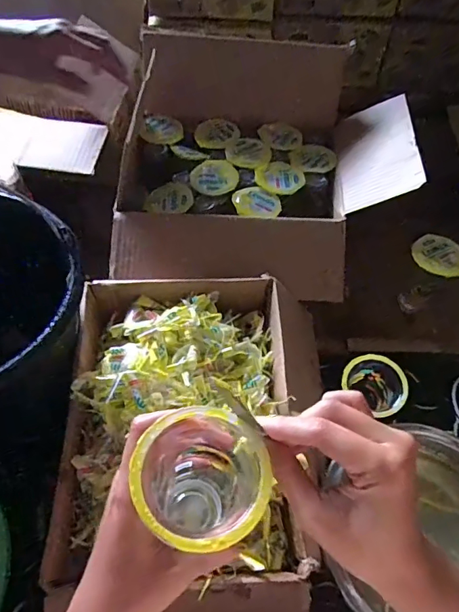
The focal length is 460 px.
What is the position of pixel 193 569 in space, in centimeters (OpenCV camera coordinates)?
(-2.0, 14.3, 25.2)

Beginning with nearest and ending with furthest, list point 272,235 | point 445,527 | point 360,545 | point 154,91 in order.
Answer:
point 360,545 < point 445,527 < point 272,235 < point 154,91

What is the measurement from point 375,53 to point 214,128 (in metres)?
0.422

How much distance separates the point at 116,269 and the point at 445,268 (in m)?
0.450

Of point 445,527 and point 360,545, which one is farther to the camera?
point 445,527

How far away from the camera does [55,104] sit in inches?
36.68

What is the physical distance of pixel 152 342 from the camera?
534 millimetres

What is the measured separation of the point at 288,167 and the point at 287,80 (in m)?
0.169

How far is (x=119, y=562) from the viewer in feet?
0.789

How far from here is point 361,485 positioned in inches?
9.01

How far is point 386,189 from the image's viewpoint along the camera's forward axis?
64.9 cm

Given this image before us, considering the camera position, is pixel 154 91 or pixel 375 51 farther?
pixel 375 51

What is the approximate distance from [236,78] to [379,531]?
0.752 meters

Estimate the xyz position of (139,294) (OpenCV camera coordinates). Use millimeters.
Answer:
(-119, -16, 613)

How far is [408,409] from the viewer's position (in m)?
0.636

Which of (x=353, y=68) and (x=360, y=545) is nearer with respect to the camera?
(x=360, y=545)

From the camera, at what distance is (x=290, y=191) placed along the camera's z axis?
70.6cm

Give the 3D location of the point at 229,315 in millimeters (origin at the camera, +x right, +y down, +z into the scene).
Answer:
(0, 13, 617)

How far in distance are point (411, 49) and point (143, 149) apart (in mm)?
595

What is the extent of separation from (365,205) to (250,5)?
50.9cm

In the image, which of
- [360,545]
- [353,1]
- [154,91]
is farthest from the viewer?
[353,1]

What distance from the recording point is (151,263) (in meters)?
0.645

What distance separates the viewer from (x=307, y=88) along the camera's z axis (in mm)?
785
